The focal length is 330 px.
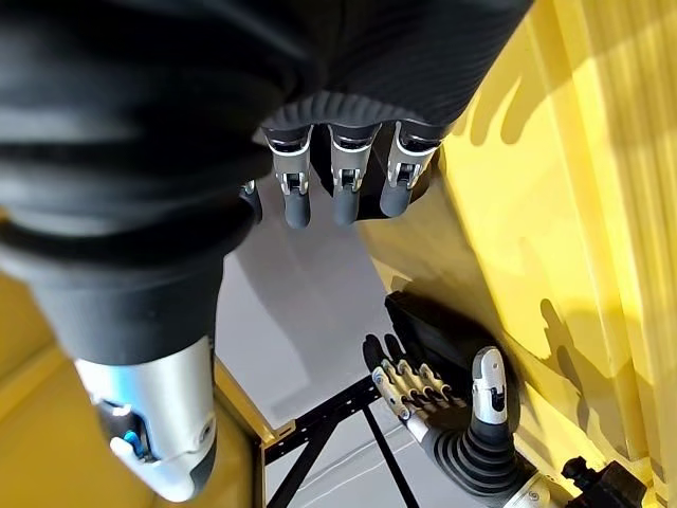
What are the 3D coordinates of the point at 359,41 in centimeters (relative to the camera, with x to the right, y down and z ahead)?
(0.7, -4.3, 6.3)

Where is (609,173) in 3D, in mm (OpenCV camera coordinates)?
(129, -43, 150)

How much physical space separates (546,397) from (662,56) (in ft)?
0.943

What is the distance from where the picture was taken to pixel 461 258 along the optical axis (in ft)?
1.053

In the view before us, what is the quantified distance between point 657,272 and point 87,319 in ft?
0.767

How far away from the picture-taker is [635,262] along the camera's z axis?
0.537ft

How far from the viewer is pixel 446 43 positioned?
0.223 feet

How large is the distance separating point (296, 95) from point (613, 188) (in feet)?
0.537

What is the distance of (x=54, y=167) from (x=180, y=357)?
40 mm

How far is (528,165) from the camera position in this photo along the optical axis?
0.182 meters

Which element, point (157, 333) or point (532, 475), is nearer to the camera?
point (157, 333)

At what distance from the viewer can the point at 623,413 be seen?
0.738 feet

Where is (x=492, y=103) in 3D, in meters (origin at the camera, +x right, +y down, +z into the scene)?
(0.092, -0.090, 0.181)

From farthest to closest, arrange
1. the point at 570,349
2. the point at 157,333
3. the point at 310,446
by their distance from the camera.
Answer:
1. the point at 310,446
2. the point at 570,349
3. the point at 157,333

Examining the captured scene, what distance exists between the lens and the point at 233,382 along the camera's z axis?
2.040 feet

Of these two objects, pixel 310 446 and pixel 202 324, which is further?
pixel 310 446

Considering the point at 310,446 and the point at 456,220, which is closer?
the point at 456,220

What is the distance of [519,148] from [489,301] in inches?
6.80

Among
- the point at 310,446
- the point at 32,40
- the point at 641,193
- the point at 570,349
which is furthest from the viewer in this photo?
the point at 310,446

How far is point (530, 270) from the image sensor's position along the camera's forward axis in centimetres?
23.3

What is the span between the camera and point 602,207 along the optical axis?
0.162 m

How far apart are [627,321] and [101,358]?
0.247 meters

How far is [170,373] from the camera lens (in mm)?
68
